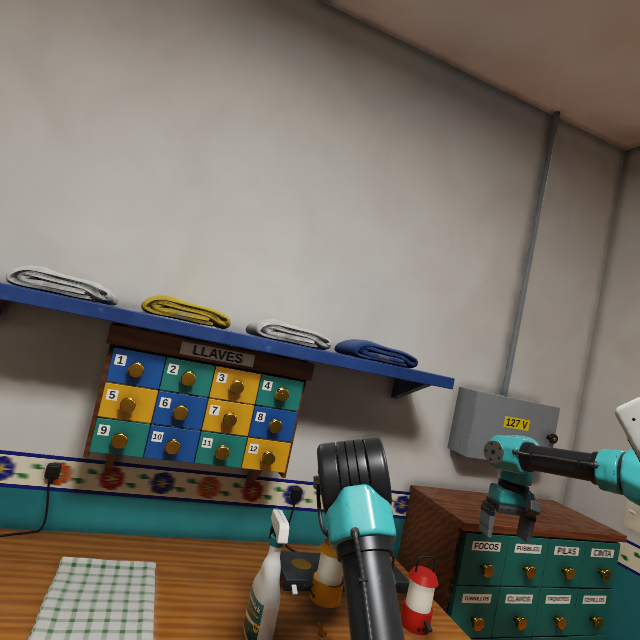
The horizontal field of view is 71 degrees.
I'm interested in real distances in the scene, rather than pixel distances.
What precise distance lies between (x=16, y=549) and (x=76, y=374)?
1.507 ft

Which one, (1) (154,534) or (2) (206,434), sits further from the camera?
(1) (154,534)

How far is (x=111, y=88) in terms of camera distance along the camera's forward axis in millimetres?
1292

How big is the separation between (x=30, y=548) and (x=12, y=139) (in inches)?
43.01

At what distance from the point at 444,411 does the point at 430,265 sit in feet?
1.831

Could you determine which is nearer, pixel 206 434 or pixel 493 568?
pixel 206 434

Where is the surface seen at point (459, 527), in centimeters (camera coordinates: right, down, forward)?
(42.7, 63.6, 135.8)

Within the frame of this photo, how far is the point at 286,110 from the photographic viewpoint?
1467mm

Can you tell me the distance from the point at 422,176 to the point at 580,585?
1529mm

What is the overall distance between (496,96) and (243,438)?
1600 mm

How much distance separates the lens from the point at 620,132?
1864 millimetres

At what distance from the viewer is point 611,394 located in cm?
180.7

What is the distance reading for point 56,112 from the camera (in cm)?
124.6

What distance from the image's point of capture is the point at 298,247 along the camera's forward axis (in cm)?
148.9

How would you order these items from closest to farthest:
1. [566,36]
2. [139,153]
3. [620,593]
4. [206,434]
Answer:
[206,434]
[139,153]
[566,36]
[620,593]

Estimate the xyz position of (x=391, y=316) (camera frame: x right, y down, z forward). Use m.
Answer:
(0.260, -0.013, 1.611)

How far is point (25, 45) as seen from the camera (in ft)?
3.998

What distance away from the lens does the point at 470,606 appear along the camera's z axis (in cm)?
135.9

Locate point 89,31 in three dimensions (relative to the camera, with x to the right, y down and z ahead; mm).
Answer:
(-660, -826, 1270)

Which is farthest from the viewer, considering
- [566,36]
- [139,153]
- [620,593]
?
[620,593]

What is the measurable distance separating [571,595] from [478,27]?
1.927 metres

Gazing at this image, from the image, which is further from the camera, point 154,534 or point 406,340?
point 406,340

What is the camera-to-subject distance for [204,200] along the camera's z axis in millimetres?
1384
